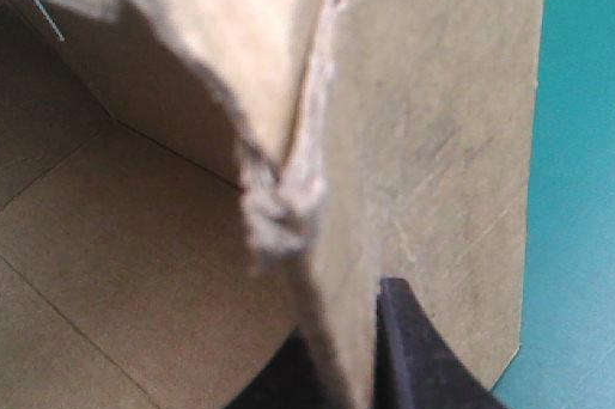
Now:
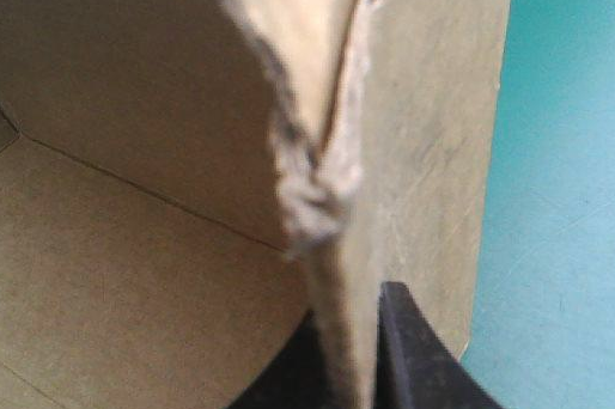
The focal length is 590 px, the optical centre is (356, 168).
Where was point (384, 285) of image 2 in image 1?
moved
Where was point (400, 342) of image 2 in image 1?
on the gripper
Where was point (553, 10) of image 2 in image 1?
out of view
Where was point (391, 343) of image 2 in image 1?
on the gripper
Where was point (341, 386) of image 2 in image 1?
on the gripper
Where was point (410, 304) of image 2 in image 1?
on the gripper
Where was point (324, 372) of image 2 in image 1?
on the gripper
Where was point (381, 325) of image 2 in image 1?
on the gripper
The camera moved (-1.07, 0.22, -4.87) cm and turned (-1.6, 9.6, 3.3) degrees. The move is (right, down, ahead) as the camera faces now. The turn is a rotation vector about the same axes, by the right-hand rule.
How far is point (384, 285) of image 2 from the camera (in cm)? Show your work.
Match in image 1: it moved, so can't triangulate
Depth ~ 11.3 cm
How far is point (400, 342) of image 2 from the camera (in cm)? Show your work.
Match in image 1: it moves with the camera, so can't triangulate
Depth ~ 9.2 cm
